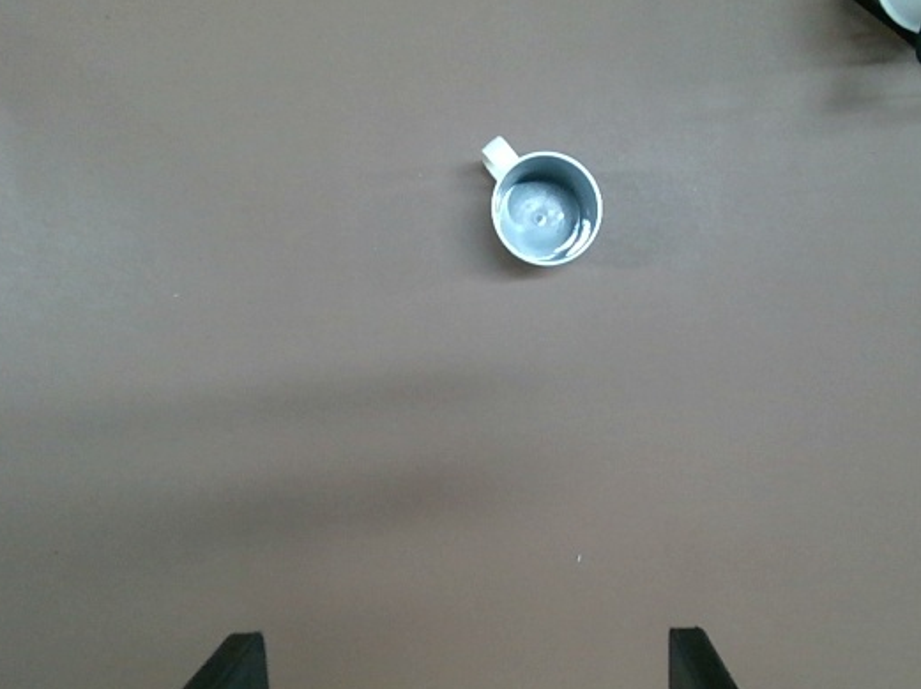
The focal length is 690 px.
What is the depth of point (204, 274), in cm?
59.8
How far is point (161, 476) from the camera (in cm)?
62.7
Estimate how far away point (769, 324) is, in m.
0.617
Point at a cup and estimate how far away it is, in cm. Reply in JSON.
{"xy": [543, 198], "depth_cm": 58.5}
